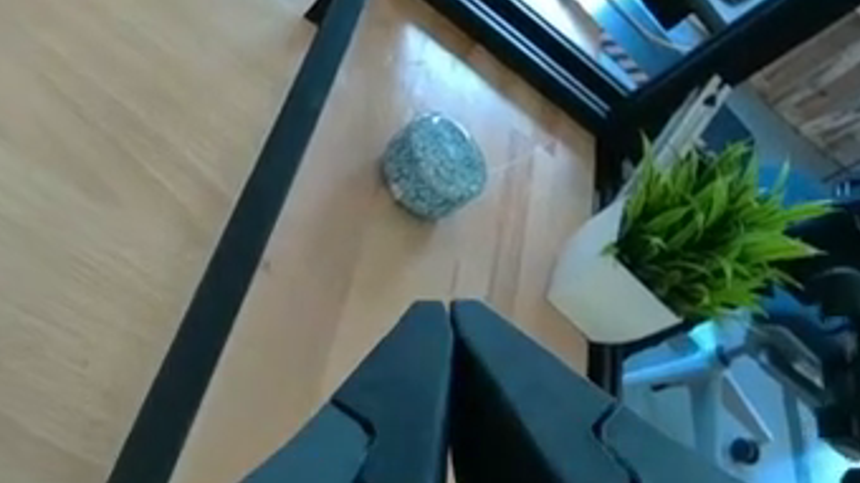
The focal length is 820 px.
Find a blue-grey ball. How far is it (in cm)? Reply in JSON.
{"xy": [436, 170], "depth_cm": 49.5}
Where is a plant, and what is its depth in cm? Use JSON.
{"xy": [704, 244], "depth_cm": 48.0}
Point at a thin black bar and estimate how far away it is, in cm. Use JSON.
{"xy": [153, 446], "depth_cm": 16.0}
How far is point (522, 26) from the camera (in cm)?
70.3
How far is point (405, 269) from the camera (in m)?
0.492
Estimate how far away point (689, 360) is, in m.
1.908
